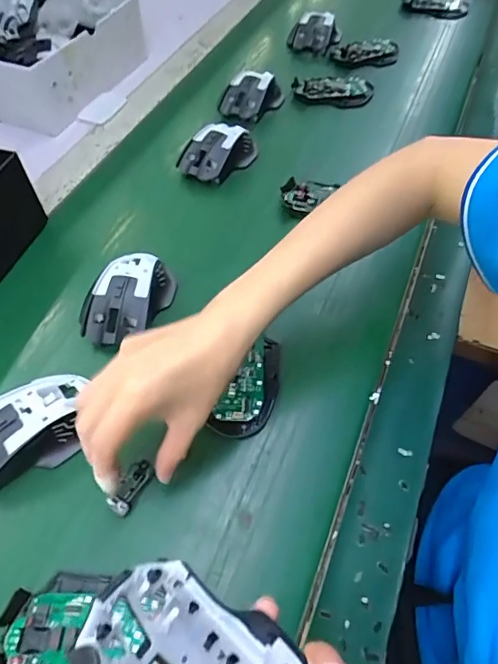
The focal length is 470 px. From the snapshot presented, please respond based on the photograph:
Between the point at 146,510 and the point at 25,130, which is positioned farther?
the point at 25,130

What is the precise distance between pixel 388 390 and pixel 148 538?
0.23m

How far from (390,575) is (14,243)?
0.48 metres

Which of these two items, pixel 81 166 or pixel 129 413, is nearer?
pixel 129 413

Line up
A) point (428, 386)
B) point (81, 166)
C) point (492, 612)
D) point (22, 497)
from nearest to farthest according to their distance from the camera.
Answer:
point (492, 612), point (22, 497), point (428, 386), point (81, 166)

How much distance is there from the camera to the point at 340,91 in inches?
25.51

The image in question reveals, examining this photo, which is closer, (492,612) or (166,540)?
(492,612)

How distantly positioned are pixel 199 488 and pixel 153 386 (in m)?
0.11

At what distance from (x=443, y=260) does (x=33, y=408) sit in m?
0.40

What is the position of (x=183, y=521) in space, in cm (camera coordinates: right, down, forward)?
(-4.8, 13.8, 34.0)

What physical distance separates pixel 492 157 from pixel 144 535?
354mm

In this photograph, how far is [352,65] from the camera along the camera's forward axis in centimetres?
68.7

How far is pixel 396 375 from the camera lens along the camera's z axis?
410 mm

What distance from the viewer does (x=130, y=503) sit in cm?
34.6

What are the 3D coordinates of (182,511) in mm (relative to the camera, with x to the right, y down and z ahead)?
(-49, 133, 345)

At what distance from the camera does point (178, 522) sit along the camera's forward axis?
0.34 meters

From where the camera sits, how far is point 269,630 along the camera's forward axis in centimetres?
21.6

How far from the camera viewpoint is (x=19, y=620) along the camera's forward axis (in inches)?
11.86

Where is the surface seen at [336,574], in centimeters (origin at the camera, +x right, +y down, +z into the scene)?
(6.0, 16.7, 32.1)

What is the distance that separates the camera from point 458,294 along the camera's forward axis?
1.506ft

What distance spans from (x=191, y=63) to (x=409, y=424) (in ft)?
2.08

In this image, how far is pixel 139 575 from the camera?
21.4cm

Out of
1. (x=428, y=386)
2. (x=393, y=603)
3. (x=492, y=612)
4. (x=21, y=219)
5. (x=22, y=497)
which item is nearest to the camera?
(x=492, y=612)
